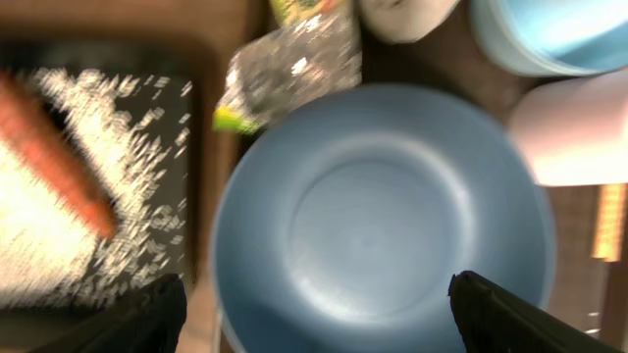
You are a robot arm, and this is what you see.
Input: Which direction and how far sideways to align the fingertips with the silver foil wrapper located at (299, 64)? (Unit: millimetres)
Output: 10 mm left
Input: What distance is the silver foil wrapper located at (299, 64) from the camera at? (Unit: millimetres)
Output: 209 mm
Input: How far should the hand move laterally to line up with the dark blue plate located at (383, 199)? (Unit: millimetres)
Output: 48 mm right
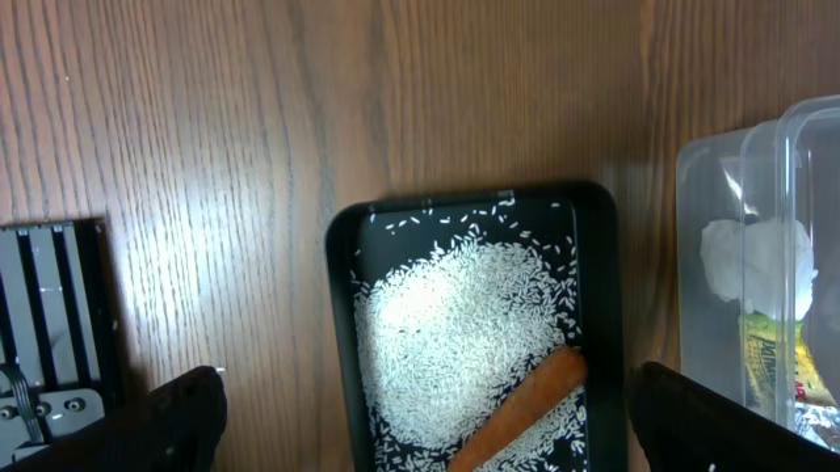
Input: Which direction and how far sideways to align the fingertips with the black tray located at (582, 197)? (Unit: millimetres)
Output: 111 mm right
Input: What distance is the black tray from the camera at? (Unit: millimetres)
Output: 298 mm
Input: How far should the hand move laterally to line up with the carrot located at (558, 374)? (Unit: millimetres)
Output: 96 mm right
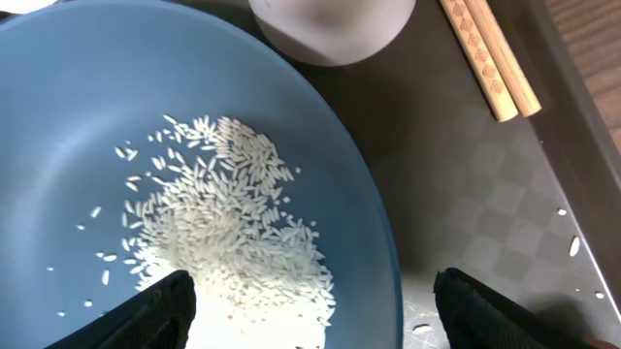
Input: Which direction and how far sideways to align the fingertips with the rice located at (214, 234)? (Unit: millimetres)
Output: 43 mm left
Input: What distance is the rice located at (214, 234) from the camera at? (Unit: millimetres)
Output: 141 mm
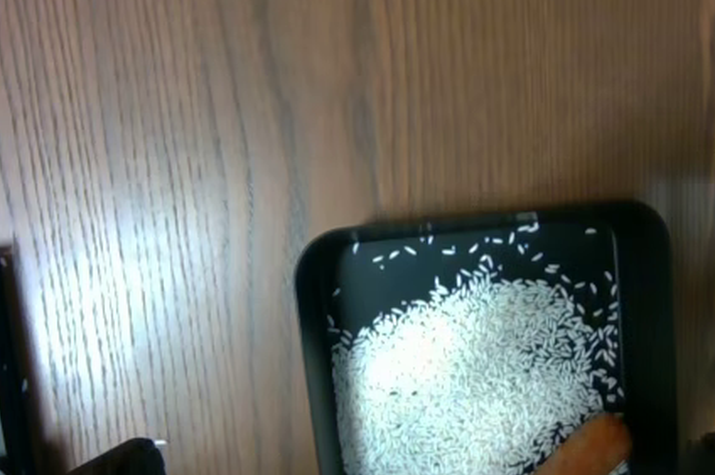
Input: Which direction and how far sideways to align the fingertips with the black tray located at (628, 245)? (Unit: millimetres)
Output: 116 mm right
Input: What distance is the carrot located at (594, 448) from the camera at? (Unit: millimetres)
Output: 300 mm
